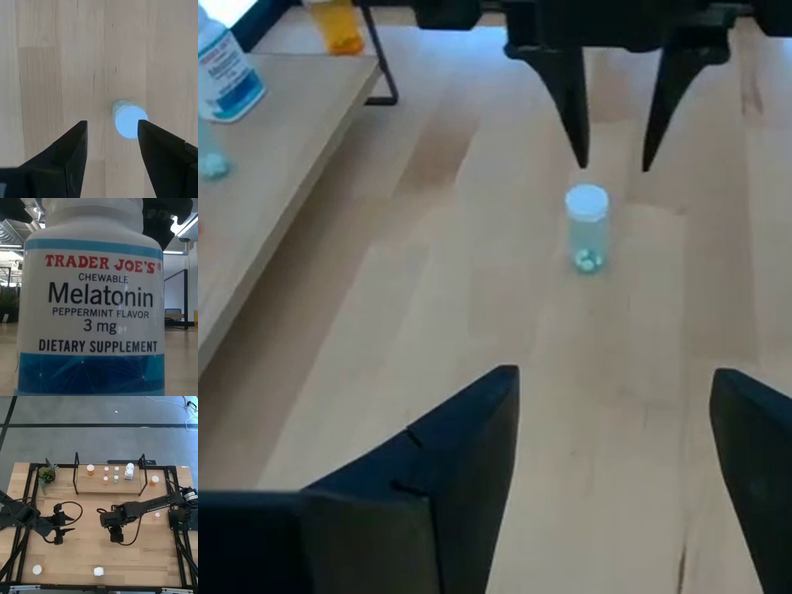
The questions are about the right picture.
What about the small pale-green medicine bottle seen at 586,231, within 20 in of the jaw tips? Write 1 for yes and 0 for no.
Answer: 1
